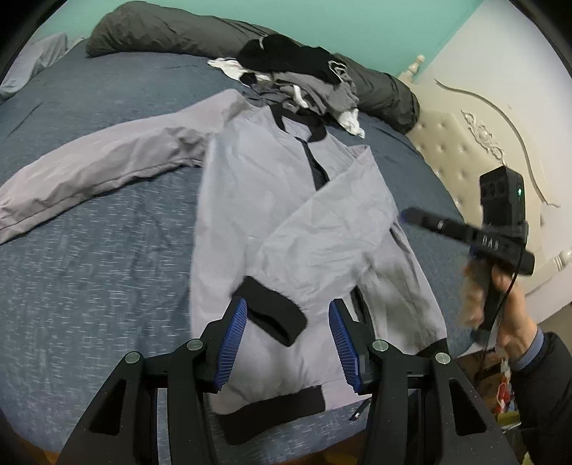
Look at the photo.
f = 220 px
With point (x=141, y=309) set to zero depth, point (x=188, y=102) sits at eight inches.
Depth comparison of point (x=104, y=269) and point (x=216, y=130): the farther is point (x=216, y=130).
From where the picture was taken, point (x=340, y=202) is about sixteen inches away.
